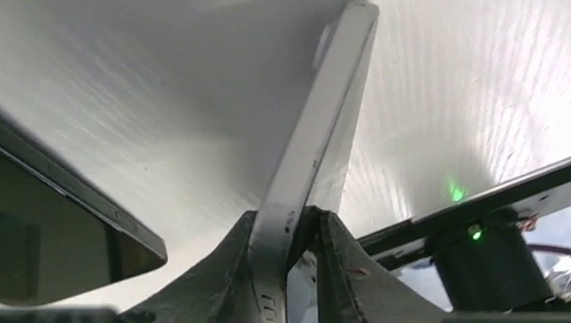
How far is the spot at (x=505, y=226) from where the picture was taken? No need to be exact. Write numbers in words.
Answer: Thirty-two centimetres
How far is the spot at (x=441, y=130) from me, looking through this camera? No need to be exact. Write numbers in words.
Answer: Twenty-one centimetres
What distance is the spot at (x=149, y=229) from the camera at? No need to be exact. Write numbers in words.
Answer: Twenty centimetres
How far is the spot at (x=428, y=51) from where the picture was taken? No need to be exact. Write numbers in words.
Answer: Fifteen centimetres
